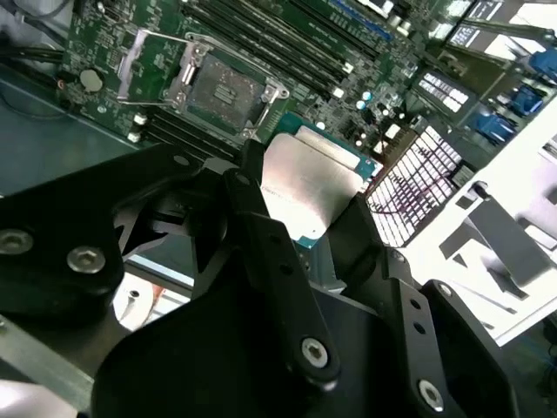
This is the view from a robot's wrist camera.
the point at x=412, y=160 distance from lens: 0.291 metres
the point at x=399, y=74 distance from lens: 0.308 metres
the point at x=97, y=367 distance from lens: 0.058 metres
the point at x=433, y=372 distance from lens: 0.074 metres
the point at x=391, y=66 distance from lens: 0.304 metres
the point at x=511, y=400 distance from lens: 0.079 metres
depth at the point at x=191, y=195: 0.105 metres
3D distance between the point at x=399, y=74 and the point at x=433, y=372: 0.290 metres
